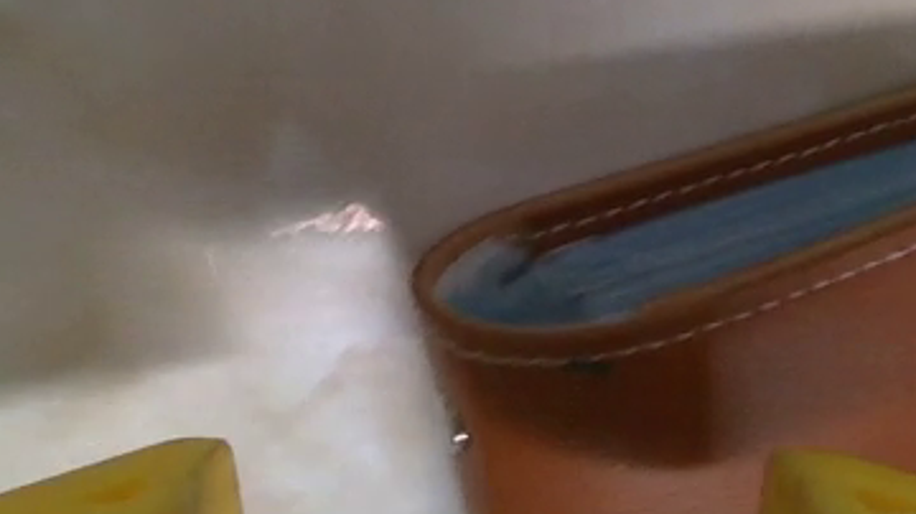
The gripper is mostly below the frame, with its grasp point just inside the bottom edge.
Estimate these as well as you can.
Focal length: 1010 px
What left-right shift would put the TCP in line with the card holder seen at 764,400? right 2.6 centimetres
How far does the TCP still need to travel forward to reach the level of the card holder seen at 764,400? 0.9 centimetres
